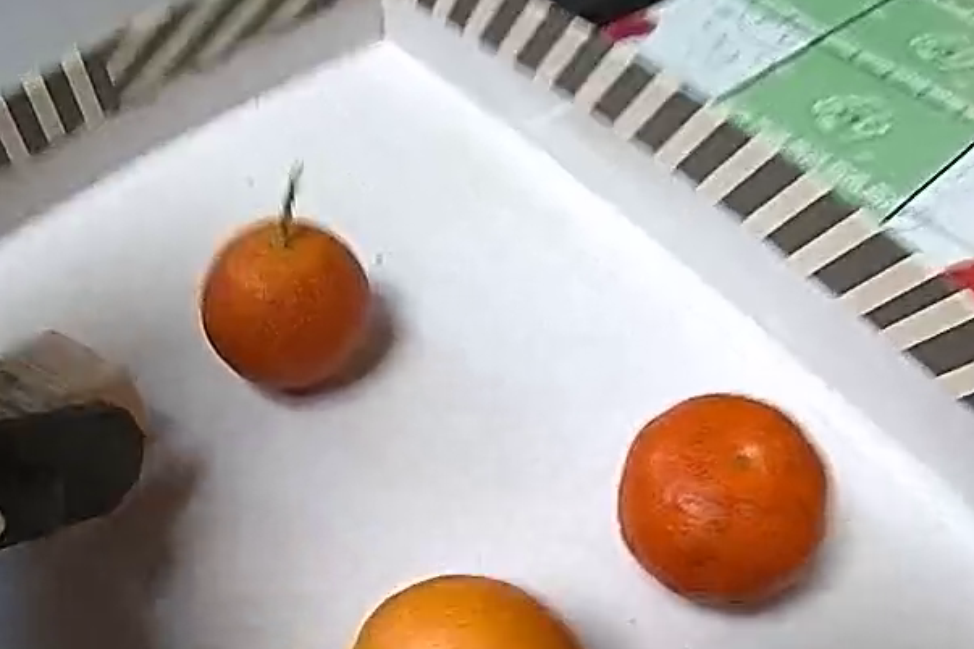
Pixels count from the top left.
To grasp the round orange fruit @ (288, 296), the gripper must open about 30 millimetres.
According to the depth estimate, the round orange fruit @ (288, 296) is 170 millimetres from the camera.
